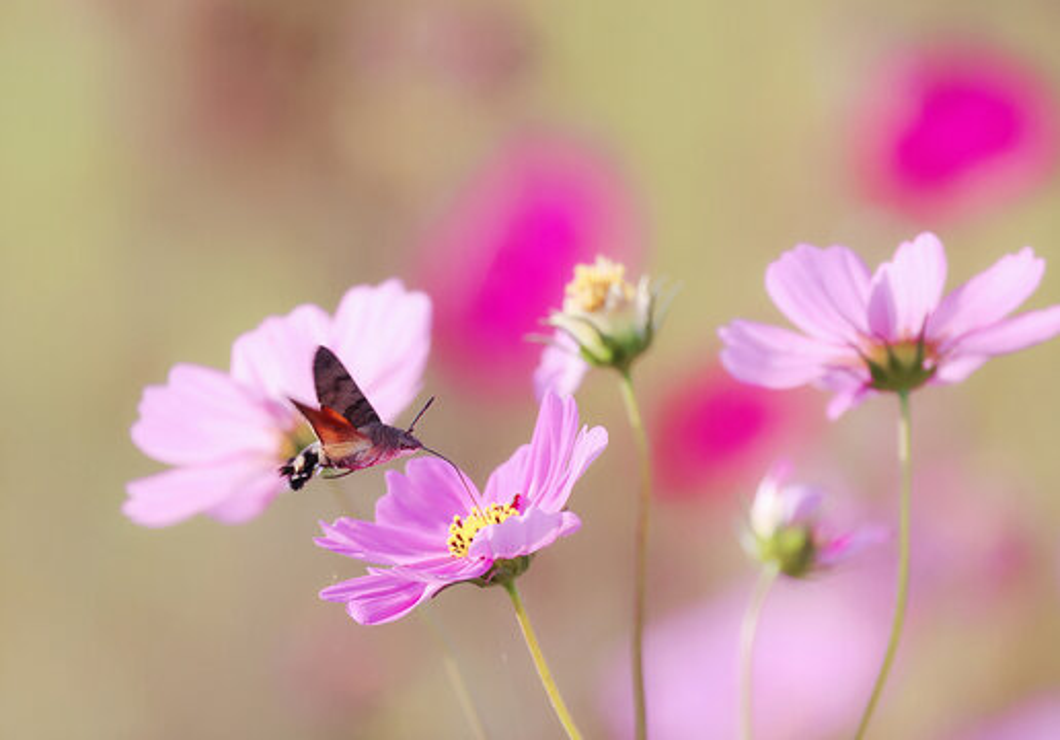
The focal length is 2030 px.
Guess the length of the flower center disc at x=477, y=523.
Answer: approx. 1.4 cm
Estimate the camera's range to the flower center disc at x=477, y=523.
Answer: approx. 32.7 cm
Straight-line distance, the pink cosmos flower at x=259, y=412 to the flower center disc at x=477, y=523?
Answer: approx. 6.3 cm
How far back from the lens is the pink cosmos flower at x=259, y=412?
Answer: approx. 37.2 cm
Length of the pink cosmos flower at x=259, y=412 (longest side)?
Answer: approx. 6.7 cm
